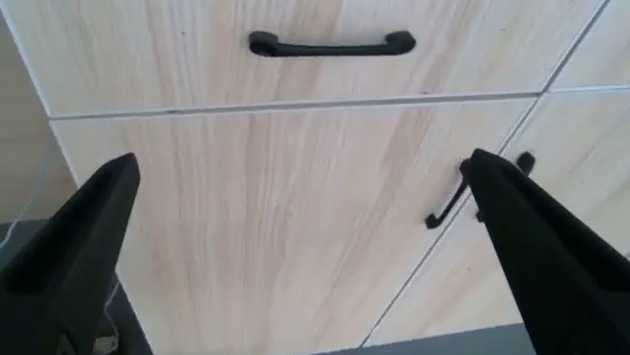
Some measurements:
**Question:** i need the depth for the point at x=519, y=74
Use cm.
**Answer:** The point at x=519, y=74 sits about 46.0 cm away.

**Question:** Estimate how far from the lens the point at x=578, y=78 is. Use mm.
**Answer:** Somewhere near 500 mm.

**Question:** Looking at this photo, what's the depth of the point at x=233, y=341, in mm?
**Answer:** About 925 mm.

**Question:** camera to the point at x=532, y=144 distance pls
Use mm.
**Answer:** 576 mm or so.

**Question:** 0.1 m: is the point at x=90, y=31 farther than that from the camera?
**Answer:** Yes.

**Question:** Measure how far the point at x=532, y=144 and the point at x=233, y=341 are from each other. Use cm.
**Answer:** That's roughly 70.6 cm.

